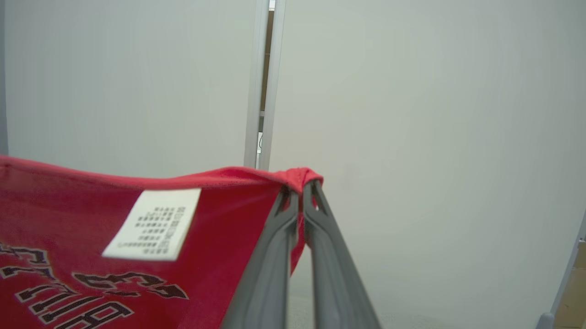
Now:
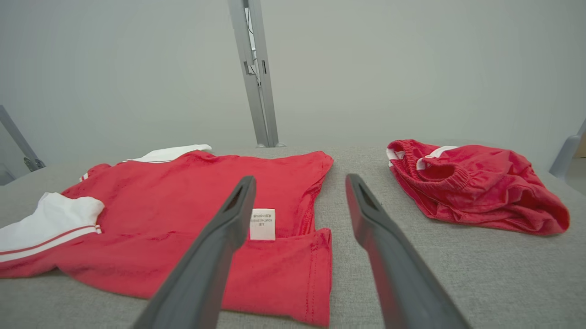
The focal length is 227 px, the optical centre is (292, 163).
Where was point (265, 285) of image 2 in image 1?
out of view
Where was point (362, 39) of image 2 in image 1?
[348, 187]
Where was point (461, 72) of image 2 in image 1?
[434, 231]
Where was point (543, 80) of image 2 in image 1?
[509, 249]
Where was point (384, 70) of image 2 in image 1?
[365, 216]
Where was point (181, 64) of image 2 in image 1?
[185, 172]
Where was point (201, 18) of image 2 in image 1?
[215, 142]
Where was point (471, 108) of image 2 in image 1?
[445, 264]
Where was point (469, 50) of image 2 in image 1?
[441, 214]
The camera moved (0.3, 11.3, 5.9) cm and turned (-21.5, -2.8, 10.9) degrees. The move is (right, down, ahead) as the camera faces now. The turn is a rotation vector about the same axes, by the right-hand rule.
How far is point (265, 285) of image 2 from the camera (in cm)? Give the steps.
In image 1: out of view, so can't triangulate
Depth ≈ 19.3 cm
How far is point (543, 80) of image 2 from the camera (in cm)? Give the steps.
In image 1: (509, 249)
Lens distortion: too large to triangulate
Depth ≈ 59.2 cm
